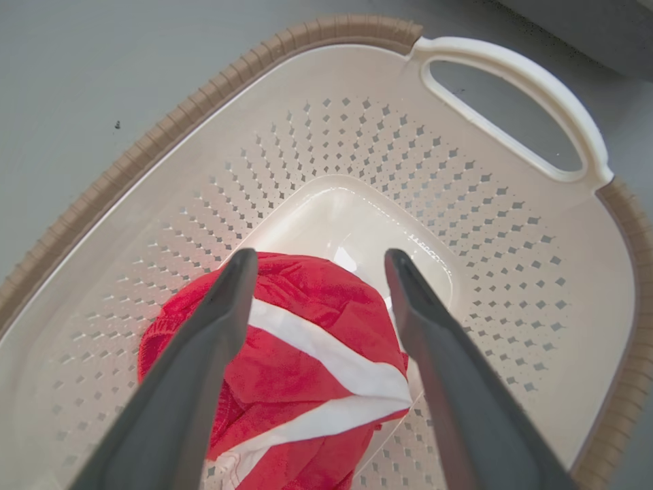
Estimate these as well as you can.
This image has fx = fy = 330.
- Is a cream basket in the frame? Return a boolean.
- True
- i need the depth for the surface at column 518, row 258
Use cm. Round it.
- Roughly 22 centimeters from the viewpoint.
